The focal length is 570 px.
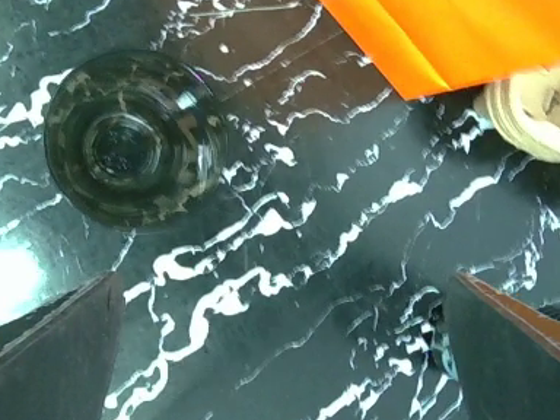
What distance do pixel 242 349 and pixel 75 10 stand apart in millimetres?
245

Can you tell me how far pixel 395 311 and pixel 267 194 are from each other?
138 mm

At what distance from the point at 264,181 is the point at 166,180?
0.07 meters

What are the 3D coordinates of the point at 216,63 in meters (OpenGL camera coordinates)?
(-0.042, 0.098, -0.382)

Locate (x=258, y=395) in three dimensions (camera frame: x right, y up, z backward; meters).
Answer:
(-0.015, -0.131, -0.402)

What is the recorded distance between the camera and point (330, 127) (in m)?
0.41

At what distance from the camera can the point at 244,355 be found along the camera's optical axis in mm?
397

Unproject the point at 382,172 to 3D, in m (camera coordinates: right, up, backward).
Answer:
(0.078, 0.028, -0.430)

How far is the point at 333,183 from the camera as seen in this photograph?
416 millimetres

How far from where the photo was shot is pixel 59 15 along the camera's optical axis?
0.35 metres

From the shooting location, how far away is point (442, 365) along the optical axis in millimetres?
441

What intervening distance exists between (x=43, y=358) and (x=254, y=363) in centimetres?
30.9

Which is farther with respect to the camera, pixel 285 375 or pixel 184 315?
pixel 285 375

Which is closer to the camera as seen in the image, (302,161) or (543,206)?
(302,161)

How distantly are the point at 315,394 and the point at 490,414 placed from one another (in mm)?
316

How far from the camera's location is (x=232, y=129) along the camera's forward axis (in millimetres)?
388

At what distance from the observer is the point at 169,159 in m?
0.37

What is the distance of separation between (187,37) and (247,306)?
0.18 meters

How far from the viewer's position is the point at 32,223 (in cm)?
34.6

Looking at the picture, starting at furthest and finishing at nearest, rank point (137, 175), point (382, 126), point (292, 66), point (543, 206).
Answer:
point (543, 206)
point (382, 126)
point (292, 66)
point (137, 175)

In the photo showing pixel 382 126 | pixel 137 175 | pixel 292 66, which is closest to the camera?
pixel 137 175

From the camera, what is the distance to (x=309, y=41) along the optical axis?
1.329 feet
